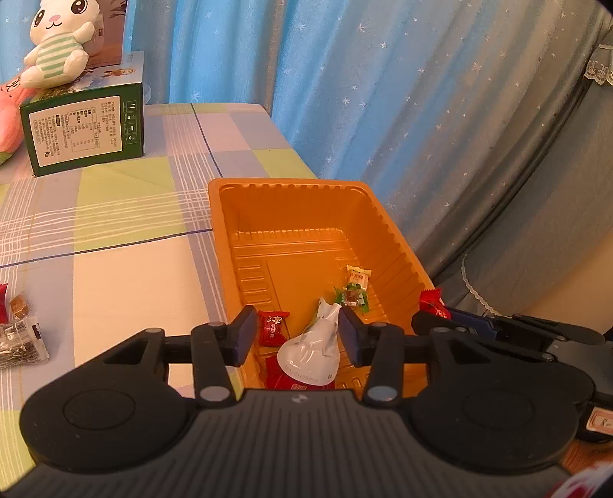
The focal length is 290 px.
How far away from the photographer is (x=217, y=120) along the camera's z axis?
0.542 meters

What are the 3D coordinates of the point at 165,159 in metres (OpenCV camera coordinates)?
(-0.213, -0.132, 0.413)

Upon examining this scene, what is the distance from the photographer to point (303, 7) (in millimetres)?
509

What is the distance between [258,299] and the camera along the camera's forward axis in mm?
300

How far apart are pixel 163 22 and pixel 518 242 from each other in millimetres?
1250

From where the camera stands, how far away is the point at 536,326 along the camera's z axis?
0.485 ft

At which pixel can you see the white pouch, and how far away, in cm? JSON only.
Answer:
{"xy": [310, 354], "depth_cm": 22.8}

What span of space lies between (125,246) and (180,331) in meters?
0.127

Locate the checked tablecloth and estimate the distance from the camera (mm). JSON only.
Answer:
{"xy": [126, 276], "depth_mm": 271}

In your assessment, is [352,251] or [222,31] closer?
[352,251]

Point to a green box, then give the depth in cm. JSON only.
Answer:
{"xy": [82, 130], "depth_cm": 31.2}

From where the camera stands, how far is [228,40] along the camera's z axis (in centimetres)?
58.0

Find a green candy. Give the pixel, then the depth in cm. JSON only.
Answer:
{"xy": [353, 297], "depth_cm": 31.2}

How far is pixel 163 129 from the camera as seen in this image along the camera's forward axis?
472 mm

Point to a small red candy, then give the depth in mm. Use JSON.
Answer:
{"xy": [272, 328], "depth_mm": 275}

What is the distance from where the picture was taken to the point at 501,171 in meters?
0.921

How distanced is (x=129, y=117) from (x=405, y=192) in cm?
95.3

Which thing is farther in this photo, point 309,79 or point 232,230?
point 309,79

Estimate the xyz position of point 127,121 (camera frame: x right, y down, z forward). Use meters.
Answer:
(-0.257, -0.180, 0.345)

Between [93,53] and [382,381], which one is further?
[93,53]

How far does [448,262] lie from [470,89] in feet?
2.715

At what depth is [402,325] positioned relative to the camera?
30.7 cm

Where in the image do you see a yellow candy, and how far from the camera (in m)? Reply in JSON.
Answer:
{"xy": [357, 277], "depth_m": 0.342}
